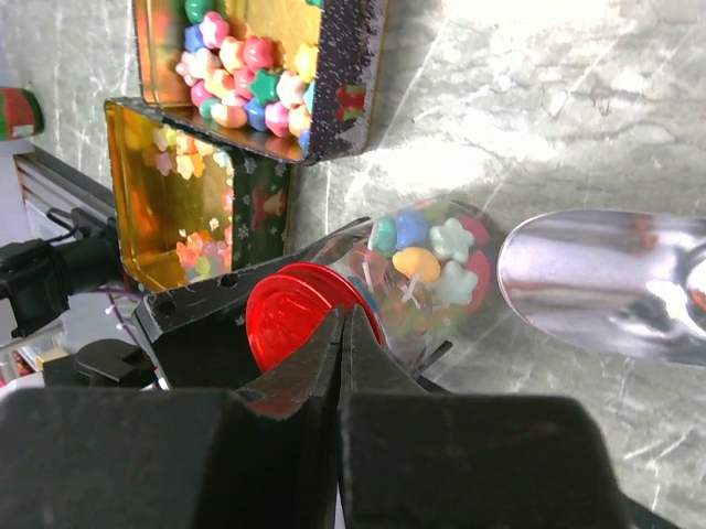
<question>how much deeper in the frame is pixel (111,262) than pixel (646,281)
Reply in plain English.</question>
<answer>The camera's distance to pixel (111,262) is greater than its distance to pixel (646,281) by 36.1 cm.</answer>
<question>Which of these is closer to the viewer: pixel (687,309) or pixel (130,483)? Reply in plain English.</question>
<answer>Comparing how far pixel (687,309) and pixel (130,483) are from the camera, the nearer is pixel (130,483).</answer>
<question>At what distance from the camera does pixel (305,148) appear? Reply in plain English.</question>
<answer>The range from the camera to pixel (305,148) is 27.5 cm.</answer>
